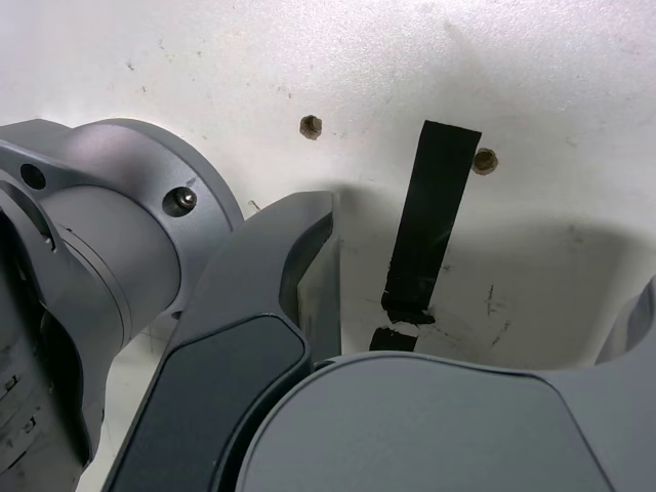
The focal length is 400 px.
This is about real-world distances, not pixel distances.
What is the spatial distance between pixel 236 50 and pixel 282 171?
4.5 cm

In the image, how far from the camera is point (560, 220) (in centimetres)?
13.8

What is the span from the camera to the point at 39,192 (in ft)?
0.527

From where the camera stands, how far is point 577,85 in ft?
0.383

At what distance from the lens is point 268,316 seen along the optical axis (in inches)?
2.98

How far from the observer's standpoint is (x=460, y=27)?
0.117 meters

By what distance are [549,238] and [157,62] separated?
0.514 ft

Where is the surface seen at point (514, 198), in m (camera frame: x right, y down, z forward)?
(0.065, -0.017, 0.138)

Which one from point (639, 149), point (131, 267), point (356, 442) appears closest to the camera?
point (356, 442)

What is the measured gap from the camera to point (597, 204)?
13.2 centimetres

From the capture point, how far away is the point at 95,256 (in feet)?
0.442

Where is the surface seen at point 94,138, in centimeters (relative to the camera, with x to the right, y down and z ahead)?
(-9.2, -4.3, 15.8)

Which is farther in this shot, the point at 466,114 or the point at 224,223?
the point at 224,223

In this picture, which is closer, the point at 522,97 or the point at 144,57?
the point at 522,97

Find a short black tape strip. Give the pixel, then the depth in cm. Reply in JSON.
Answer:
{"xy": [432, 214], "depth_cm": 14.7}

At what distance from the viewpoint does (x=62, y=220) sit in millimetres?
135

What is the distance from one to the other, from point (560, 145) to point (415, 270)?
0.066 meters

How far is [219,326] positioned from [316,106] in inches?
3.64
